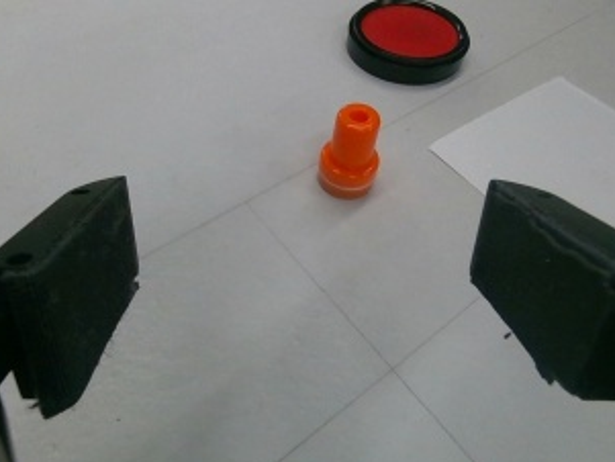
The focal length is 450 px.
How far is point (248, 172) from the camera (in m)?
0.20
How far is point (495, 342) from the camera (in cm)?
16.2
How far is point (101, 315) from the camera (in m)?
0.09
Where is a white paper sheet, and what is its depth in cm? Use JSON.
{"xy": [554, 142], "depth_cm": 22.2}
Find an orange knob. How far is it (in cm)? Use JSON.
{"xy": [350, 156], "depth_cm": 18.2}
